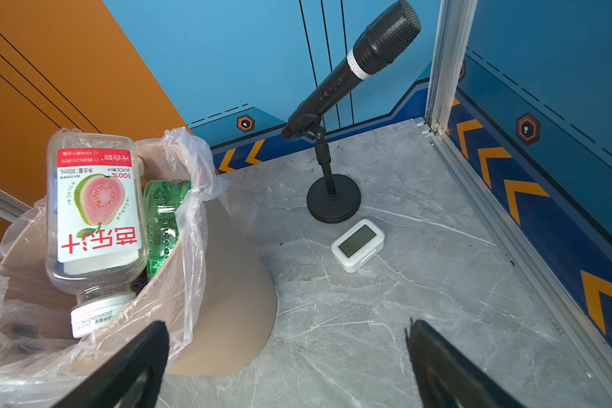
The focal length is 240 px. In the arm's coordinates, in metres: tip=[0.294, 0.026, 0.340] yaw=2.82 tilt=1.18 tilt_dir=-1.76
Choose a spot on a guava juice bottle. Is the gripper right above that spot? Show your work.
Guava juice bottle: at (96, 208)
Spot straight below the gripper: (354, 389)
Offset right in the image ~ -0.162 m
Offset up in the image ~ 0.096 m
Image right, in the arm's axes = (cos(yaw), sin(yaw)) = (cos(2.82), sin(2.82)) = (-0.949, 0.316)
Image up, in the arm's axes = (-sin(yaw), cos(yaw)) = (-0.316, -0.949)
Move = offset right * image right + offset up * image up = -0.162 * (-0.949, 0.316) + 0.096 * (-0.316, -0.949) = (0.123, -0.142) m
Goal = tip + move = (0.294, 0.026) + (0.123, -0.142) = (0.417, -0.116) m
Distance to move = sqrt(0.123**2 + (-0.142)**2) = 0.188 m
Lined up (within 0.02 m)? 0.188 >= 0.02, so no
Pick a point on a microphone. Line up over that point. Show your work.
Microphone: at (355, 69)
Spot straight below the gripper: (354, 389)
Offset right in the image ~ 0.071 m
Offset up in the image ~ 0.263 m
Image right, in the arm's axes = (cos(yaw), sin(yaw)) = (cos(2.82), sin(2.82)) = (-0.949, 0.316)
Image up, in the arm's axes = (-sin(yaw), cos(yaw)) = (-0.316, -0.949)
Move = offset right * image right + offset up * image up = 0.071 * (-0.949, 0.316) + 0.263 * (-0.316, -0.949) = (-0.150, -0.227) m
Goal = tip + move = (0.294, 0.026) + (-0.150, -0.227) = (0.144, -0.201) m
Distance to move = sqrt((-0.150)**2 + (-0.227)**2) = 0.272 m
Already lined up (within 0.02 m)? 0.272 >= 0.02, so no
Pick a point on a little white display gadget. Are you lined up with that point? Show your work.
Little white display gadget: at (358, 244)
Spot straight below the gripper: (354, 389)
Offset right in the image ~ 0.042 m
Offset up in the image ~ 0.188 m
Image right, in the arm's axes = (cos(yaw), sin(yaw)) = (cos(2.82), sin(2.82)) = (-0.949, 0.316)
Image up, in the arm's axes = (-sin(yaw), cos(yaw)) = (-0.316, -0.949)
Move = offset right * image right + offset up * image up = 0.042 * (-0.949, 0.316) + 0.188 * (-0.316, -0.949) = (-0.099, -0.165) m
Goal = tip + move = (0.294, 0.026) + (-0.099, -0.165) = (0.195, -0.139) m
Distance to move = sqrt((-0.099)**2 + (-0.165)**2) = 0.192 m
Lined up (within 0.02 m)? 0.192 >= 0.02, so no
